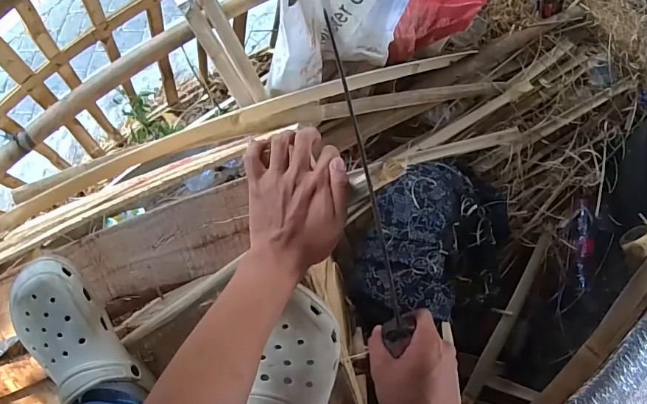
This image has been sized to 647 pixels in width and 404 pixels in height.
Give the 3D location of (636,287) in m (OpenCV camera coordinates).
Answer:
(0.423, 0.095, 0.497)

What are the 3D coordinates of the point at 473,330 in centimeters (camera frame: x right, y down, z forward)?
(25.8, 21.3, 72.2)

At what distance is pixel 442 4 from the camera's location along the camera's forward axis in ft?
2.446

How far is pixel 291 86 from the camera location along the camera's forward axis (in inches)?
28.27

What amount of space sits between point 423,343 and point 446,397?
5.4cm

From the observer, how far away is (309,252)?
15.81 inches

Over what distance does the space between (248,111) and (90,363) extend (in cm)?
44.7

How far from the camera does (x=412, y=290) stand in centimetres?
61.1

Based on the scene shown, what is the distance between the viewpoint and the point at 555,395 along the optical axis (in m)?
0.457

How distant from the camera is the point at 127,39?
169.4 centimetres

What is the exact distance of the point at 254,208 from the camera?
416mm

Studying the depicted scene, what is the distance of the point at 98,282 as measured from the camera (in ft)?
1.517

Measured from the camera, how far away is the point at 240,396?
0.931 ft

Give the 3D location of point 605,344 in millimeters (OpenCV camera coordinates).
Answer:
(361, 163, 475)
